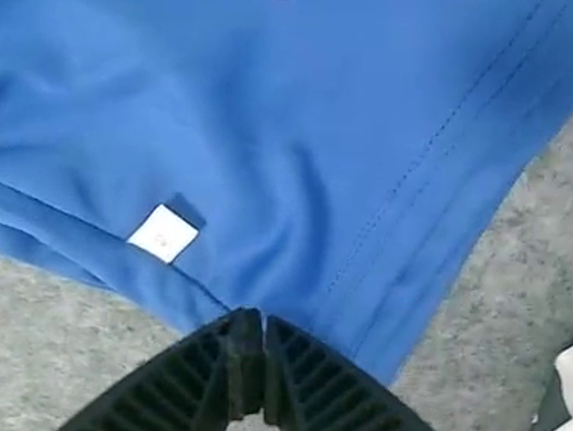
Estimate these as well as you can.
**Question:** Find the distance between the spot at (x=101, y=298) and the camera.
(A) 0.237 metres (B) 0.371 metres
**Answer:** A

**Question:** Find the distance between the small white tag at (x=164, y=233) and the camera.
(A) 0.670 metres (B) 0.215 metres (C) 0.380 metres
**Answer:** B

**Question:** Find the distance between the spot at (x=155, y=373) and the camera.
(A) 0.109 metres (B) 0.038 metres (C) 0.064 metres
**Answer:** A

